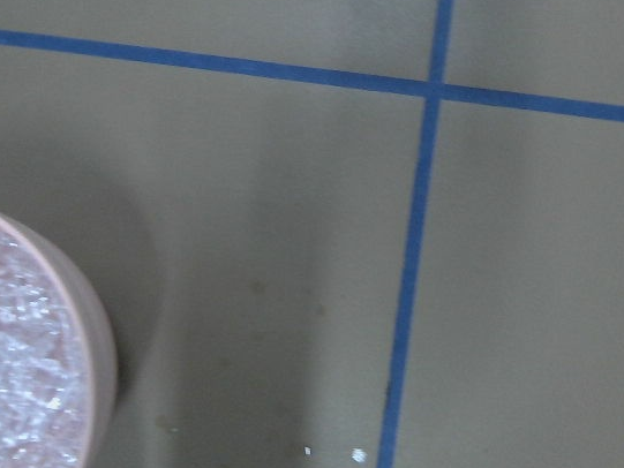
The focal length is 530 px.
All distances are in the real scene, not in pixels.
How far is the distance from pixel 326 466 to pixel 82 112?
0.956 ft

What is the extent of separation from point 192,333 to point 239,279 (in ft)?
0.157

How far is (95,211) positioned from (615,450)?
37.4 cm

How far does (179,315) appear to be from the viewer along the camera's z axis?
35.9cm

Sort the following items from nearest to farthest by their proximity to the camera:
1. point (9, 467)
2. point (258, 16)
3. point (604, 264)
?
1. point (9, 467)
2. point (604, 264)
3. point (258, 16)

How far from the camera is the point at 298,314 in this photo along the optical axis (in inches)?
13.95

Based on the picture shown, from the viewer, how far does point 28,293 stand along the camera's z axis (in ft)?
1.058

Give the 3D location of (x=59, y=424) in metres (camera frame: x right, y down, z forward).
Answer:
(-0.148, 0.112, 0.317)

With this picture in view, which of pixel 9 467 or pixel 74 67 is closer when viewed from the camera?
pixel 9 467

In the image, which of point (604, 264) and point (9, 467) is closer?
point (9, 467)

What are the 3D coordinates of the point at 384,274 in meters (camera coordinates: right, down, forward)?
(0.047, 0.027, 0.346)

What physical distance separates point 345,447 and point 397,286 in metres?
0.109

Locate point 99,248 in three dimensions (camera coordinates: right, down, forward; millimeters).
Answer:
(-144, 10, 365)

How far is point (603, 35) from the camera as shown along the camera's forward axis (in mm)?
342

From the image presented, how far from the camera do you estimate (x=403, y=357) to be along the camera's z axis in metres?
0.343

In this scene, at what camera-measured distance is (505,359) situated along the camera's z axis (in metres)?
0.342

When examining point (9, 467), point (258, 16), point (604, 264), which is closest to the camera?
point (9, 467)

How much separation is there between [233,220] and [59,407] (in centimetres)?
15.3

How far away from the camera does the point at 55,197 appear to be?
0.372 metres

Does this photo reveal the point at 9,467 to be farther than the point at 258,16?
No

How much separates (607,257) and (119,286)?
0.319 meters

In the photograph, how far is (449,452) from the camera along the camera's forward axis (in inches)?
13.44

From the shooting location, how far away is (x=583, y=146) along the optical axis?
342mm
